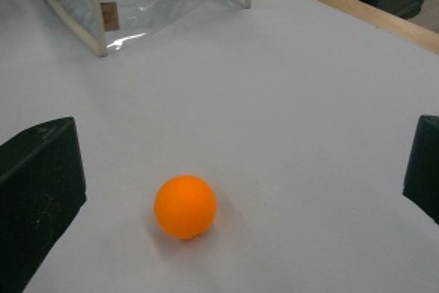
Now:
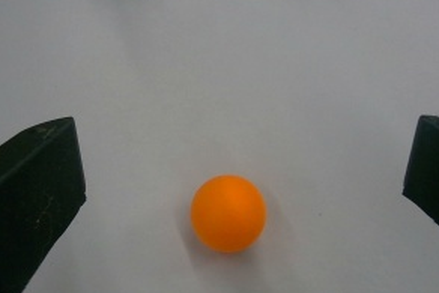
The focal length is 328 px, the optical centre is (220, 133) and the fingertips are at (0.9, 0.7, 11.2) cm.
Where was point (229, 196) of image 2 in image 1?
[184, 189]
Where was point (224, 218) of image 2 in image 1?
[181, 206]
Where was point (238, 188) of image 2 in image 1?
[191, 184]
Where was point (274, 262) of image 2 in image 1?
[231, 246]
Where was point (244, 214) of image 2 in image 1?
[197, 202]
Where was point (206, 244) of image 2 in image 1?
[168, 232]
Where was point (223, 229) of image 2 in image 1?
[181, 215]
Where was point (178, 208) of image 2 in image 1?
[144, 213]
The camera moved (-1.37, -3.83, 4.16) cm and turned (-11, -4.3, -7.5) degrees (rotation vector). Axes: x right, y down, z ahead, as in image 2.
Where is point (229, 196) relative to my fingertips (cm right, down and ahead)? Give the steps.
Match in image 1: (184, 189)
Lens distortion: small
With the camera's turn undone = (184, 189) rotated by (11, 4.3, 7.5) degrees = (206, 122)
Disparity in y = 122 - 196 = -74 px
Pixels from centre = 122 - 133 = -11 px
Depth = (focal length × move down - pixels from centre × move ahead) / disparity = (328 × (-3.83) - (-11) × 4.16) / (-74) = (-1256.24 - (-45.76)) / (-74) = -1210.48 / (-74) = 16.4 cm
Right of the camera = (x - centre x) × depth / focal length = (229 - 220) × 16.4 / 328 = 0.4 cm
Down from the camera = (y - centre y) × depth / focal length = (196 - 133) × 16.4 / 328 = 3.1 cm
Offset = (right, down, depth) - fingertips = (0.4, 3.1, 16.4) - (0.9, 0.7, 11.2) = (-0.5, 2.4, 5.2) cm
Would closing now pinch that exact spot? no
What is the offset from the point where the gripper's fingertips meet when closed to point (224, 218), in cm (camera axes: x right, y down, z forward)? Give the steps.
Match in image 1: (181, 206)
Lens distortion: small
With the camera's turn undone = (181, 206) rotated by (11, 4.3, 7.5) degrees = (202, 138)
Disparity in y = 138 - 218 = -80 px
Pixels from centre = 138 - 133 = 5 px
Depth = (focal length × move down - pixels from centre × move ahead) / disparity = (328 × (-3.83) - 5 × 4.16) / (-80) = (-1256.24 - 20.8) / (-80) = -1277.04 / (-80) = 16.0 cm
Right of the camera = (x - centre x) × depth / focal length = (224 - 220) × 16.0 / 328 = 0.2 cm
Down from the camera = (y - centre y) × depth / focal length = (218 - 133) × 16.0 / 328 = 4.1 cm
Offset = (right, down, depth) - fingertips = (0.2, 4.1, 16.0) - (0.9, 0.7, 11.2) = (-0.7, 3.4, 4.8) cm
Would closing now pinch that exact spot? no
